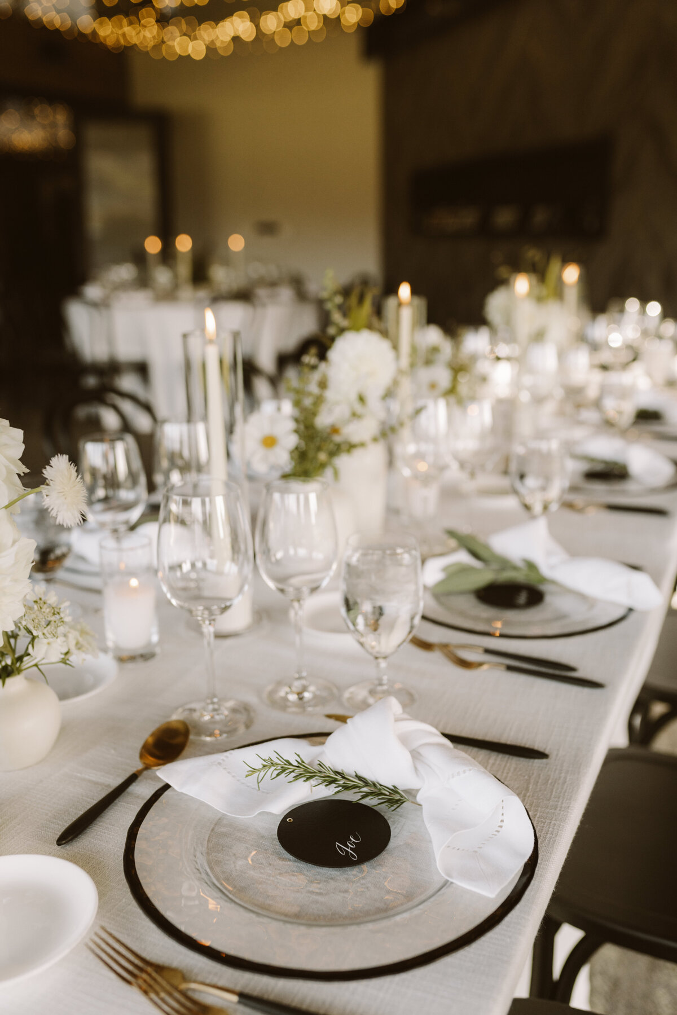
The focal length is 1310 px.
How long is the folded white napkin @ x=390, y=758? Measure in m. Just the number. 0.293
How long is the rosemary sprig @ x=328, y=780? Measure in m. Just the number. 0.137
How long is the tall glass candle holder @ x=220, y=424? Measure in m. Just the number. 0.356
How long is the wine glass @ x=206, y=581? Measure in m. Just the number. 0.234
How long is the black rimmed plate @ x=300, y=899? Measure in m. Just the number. 0.264
